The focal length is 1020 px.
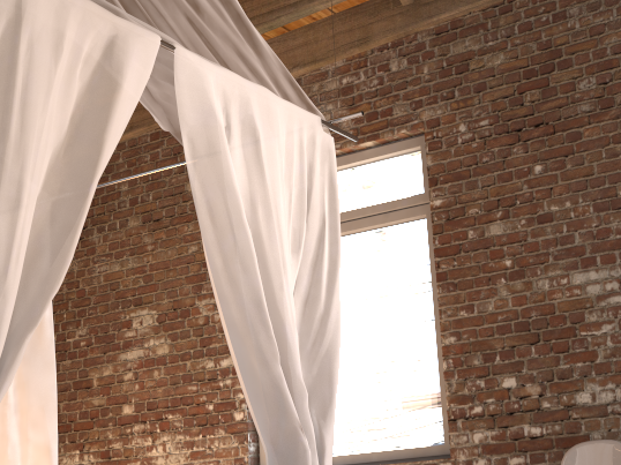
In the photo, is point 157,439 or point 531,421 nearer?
point 531,421

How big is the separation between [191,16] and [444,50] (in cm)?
235

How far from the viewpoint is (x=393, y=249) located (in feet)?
18.7

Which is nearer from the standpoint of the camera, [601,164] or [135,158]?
[601,164]

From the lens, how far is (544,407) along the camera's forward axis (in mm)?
4936

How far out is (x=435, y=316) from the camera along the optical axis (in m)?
5.46

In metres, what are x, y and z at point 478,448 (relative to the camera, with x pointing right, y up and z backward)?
(0.86, -1.10, -5.10)

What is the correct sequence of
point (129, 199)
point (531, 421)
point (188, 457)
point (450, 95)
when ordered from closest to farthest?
point (531, 421), point (450, 95), point (188, 457), point (129, 199)

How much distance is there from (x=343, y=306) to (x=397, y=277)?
381 millimetres

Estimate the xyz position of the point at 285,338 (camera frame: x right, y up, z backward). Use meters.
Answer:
(-0.08, -0.34, -3.31)

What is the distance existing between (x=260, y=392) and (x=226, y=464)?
2.83 meters

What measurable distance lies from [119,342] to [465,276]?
8.03ft

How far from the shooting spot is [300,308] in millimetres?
3523

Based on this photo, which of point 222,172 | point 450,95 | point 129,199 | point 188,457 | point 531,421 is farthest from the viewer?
point 129,199

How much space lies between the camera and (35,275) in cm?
258

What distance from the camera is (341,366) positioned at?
576 cm

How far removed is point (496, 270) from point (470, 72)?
112cm

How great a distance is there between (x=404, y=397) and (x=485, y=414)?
542 mm

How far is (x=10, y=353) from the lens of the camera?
243cm

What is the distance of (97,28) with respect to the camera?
9.38 ft

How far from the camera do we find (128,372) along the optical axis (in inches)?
257

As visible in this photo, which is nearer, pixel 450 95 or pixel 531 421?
pixel 531 421

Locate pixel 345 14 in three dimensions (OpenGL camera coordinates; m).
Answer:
(0.21, 1.27, -6.00)
